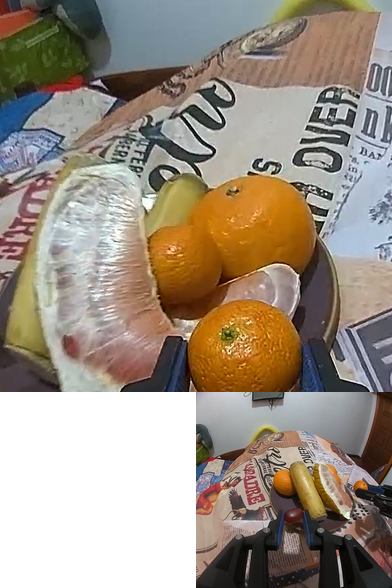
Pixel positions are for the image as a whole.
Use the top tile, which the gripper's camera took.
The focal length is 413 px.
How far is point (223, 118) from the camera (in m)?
0.388
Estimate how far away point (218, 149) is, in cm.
35.4
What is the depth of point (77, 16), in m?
1.300
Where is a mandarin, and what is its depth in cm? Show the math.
Pixel: (244, 356)
Endpoints: (187, 357), (302, 357)
Apparent span = 302 - 187 = 115 px
Real span ≈ 3.1 cm
Distance = focal length · real span / apparent span = 413 · 3.1 / 115 = 11.1 cm
